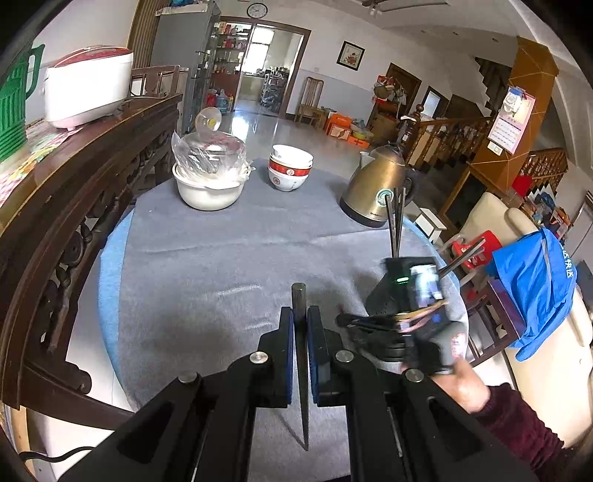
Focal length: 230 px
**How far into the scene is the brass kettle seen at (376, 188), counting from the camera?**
55 cm

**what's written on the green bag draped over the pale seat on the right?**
that bag is blue, not green

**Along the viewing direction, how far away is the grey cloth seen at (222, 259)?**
40 cm

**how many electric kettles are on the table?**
there's one kettle on the table.

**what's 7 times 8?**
it's 56

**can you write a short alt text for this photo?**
a gripper holds a dark stick-like object over a cloth-covered table in a home, with a person's hand working a second device nearby.

